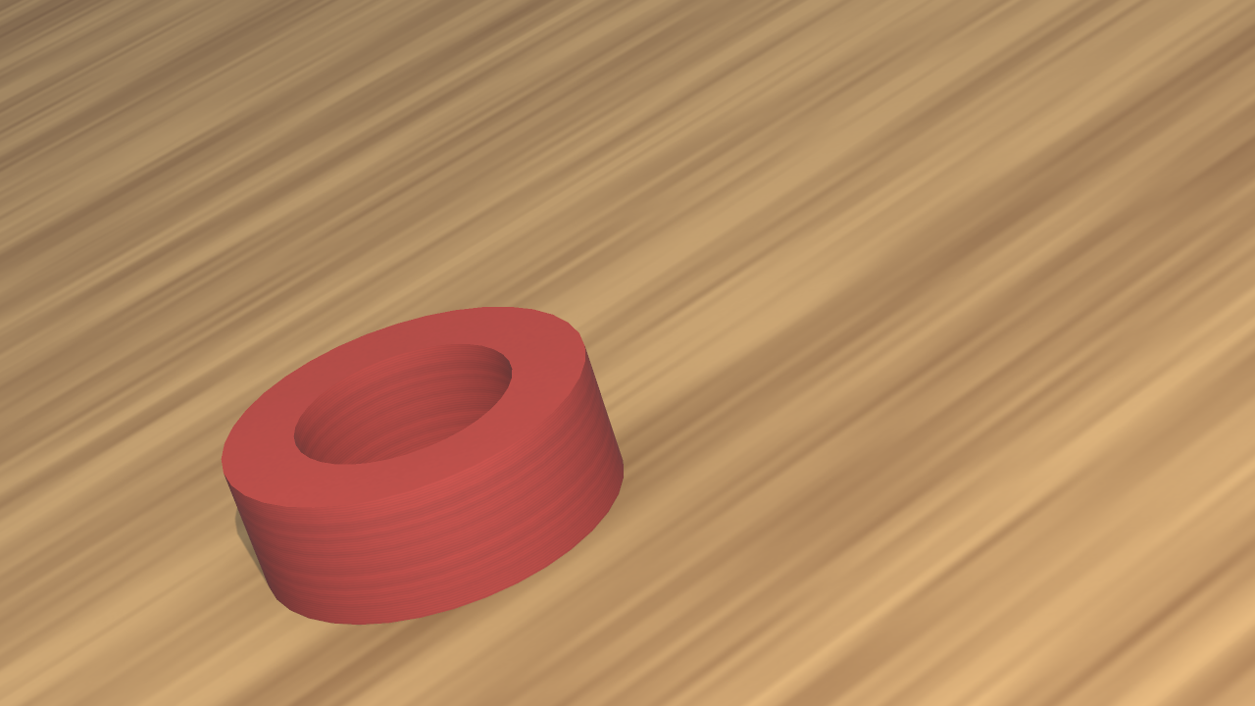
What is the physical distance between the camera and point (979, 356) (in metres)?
0.441

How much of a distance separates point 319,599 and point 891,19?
0.189 meters

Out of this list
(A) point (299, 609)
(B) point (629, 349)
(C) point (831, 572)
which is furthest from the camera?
(B) point (629, 349)

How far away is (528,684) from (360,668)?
2.8 cm

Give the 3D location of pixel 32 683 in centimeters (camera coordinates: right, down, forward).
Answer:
(-8.3, 4.6, 43.6)

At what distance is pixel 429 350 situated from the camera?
45.1 centimetres

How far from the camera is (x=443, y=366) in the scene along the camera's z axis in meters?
0.452

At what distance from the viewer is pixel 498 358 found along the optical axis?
0.444 meters

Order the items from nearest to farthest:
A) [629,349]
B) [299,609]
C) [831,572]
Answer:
[831,572]
[299,609]
[629,349]

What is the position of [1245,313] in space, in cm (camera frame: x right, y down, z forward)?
(8.5, -0.5, 43.0)

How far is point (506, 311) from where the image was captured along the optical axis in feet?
1.488

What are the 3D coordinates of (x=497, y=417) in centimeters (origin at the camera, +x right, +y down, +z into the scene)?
(-1.8, 0.9, 42.4)

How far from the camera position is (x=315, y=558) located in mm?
422

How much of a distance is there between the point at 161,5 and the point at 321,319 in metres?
0.197

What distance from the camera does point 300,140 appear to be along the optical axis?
1.951 ft

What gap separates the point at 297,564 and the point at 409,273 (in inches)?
4.28

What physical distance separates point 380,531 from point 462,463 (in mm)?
14

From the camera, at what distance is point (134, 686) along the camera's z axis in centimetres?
42.7

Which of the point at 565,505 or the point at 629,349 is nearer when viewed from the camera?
the point at 565,505

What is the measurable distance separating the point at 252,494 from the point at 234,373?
0.284 feet

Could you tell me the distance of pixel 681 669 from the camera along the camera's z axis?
0.391 meters

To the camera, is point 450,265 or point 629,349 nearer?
point 629,349
